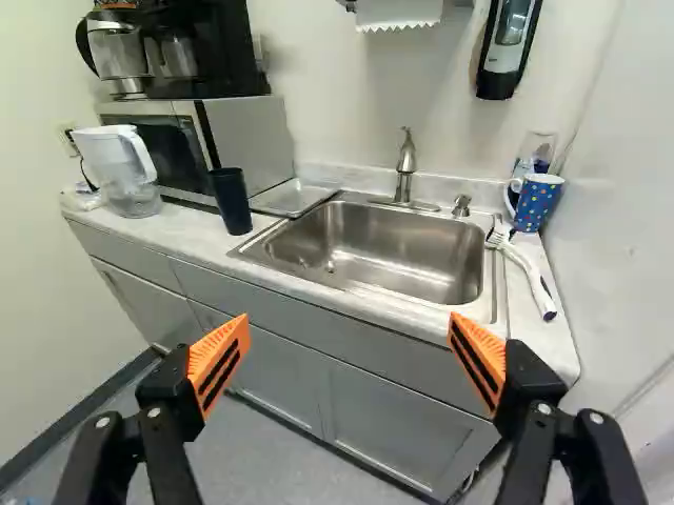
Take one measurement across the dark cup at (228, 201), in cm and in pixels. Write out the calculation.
Real size ≈ 7.3 cm
Opposite edges: (218, 205), (246, 196)
Size in pixels = √((246 - 218)² + (205 - 196)²) = 29 px
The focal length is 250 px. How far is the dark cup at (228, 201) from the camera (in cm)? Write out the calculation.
Depth = focal length · real size / size in pixels = 250 · 7.3 / 29 = 62.9 cm
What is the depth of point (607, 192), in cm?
40.9
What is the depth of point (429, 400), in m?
0.530
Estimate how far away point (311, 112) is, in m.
0.924
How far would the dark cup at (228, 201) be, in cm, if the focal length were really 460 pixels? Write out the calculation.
Depth = focal length · real size / size in pixels = 460 · 7.3 / 29 = 115.8 cm
